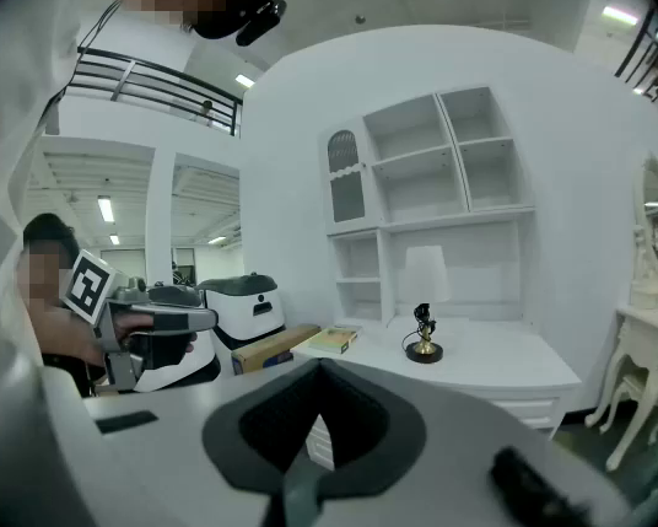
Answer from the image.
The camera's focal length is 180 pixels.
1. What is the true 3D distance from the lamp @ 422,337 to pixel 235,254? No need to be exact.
Roughly 476 centimetres in a straight line.
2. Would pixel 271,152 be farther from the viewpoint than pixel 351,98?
Yes
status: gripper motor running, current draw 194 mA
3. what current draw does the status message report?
the reported current draw is 194 mA.
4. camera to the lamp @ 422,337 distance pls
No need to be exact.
Estimated at 59 centimetres.
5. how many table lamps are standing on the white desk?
just one
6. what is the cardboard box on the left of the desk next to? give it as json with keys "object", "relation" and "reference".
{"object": "cardboard box", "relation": "next to", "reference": "white desk"}
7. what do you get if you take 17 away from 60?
60 minus 17 is 43.
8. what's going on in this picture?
it's a wide-angle view of a bright white room with a gripper in front, a white desk and shelf unit against the wall, and a person on the left holding a device with a square black and white marker.
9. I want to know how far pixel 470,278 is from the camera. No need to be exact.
Maybe 86 centimetres.
